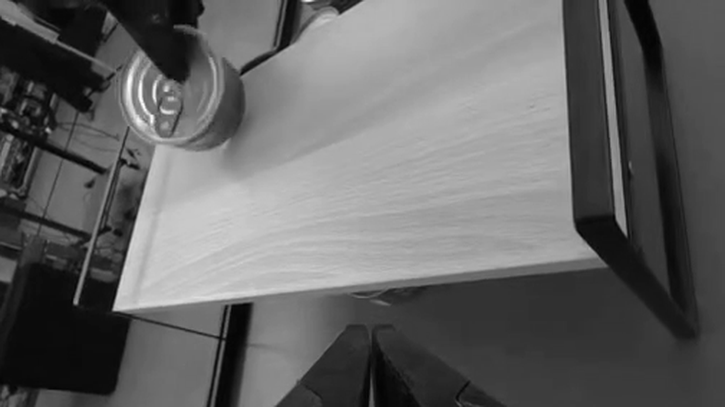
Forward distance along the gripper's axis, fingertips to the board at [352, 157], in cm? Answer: 16.4cm.
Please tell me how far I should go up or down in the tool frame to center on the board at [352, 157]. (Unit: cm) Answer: Up: 2.2cm.
